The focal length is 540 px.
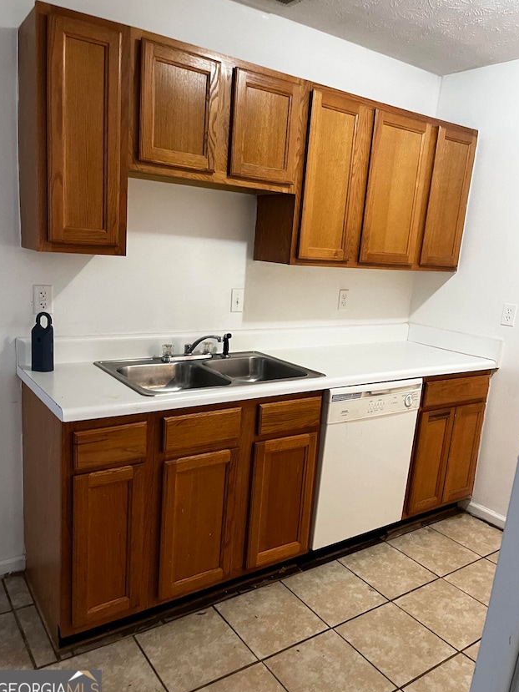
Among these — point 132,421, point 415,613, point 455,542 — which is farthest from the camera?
point 455,542

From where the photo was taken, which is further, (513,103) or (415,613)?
(513,103)

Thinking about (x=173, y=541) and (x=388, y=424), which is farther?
(x=388, y=424)

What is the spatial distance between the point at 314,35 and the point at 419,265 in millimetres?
1327

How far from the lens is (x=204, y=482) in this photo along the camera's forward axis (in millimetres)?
2101

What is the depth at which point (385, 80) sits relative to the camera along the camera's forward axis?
3.06 m

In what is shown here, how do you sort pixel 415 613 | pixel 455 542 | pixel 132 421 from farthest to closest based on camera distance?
pixel 455 542 → pixel 415 613 → pixel 132 421

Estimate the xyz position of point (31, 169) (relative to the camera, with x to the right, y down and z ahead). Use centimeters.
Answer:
(-83, -64, 196)

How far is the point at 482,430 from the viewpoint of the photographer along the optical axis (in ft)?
10.5

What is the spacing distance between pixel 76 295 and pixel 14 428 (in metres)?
0.62

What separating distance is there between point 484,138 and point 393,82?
0.62 meters

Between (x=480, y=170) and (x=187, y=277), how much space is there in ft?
6.17

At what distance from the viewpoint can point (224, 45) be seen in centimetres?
246

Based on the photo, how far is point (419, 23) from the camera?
256 centimetres

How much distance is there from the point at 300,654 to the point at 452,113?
3054mm

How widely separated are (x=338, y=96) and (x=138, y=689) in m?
2.55

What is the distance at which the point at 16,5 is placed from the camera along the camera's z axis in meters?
2.00

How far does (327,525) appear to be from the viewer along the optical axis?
2530 millimetres

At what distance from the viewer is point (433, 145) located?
9.68ft

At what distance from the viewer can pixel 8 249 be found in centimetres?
214

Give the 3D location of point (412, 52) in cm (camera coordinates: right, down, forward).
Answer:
(84, -160, 294)

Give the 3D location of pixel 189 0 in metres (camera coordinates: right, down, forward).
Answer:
(-0.30, -1.49, 2.33)

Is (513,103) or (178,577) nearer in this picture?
(178,577)
